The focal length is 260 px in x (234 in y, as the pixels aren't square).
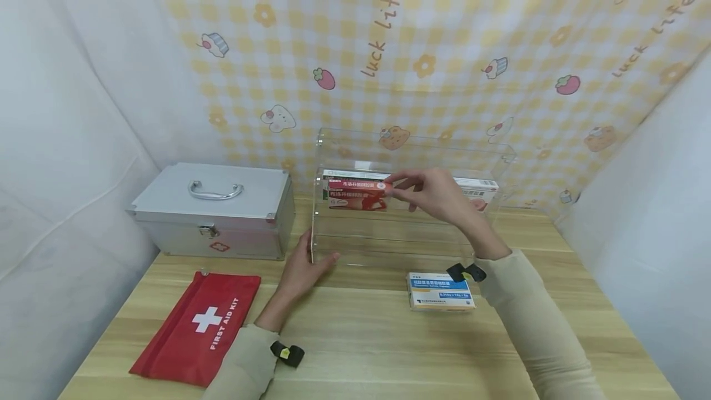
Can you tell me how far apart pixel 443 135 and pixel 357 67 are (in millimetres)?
246

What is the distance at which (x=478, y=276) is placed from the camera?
14.20 inches

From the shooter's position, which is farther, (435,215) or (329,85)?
(329,85)

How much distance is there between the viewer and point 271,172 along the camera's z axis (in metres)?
0.551

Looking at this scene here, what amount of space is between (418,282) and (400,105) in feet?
1.312

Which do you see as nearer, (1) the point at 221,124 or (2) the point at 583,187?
(1) the point at 221,124

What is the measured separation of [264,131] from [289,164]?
111 millimetres

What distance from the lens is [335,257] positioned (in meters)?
0.525

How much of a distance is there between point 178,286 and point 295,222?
0.900ft

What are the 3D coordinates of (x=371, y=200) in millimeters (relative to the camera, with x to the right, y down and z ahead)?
(22, 0, 458)

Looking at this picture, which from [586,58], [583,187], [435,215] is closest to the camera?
[435,215]

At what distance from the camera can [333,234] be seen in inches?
25.50

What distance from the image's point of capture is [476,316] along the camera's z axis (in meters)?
0.518

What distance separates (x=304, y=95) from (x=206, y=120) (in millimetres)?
231

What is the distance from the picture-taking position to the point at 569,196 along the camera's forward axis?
0.696 m

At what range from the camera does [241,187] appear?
19.80 inches

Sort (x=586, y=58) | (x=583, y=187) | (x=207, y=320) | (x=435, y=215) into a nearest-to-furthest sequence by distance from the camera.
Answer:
(x=435, y=215) → (x=207, y=320) → (x=586, y=58) → (x=583, y=187)

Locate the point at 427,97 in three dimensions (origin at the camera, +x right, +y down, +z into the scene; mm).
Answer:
(128, -215, 490)

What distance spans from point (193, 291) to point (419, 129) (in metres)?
0.566

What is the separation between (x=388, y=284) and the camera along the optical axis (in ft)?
1.824

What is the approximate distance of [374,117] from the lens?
528 mm

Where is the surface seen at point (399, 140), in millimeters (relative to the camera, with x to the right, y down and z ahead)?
(89, -146, 570)

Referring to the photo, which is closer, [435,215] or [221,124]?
[435,215]
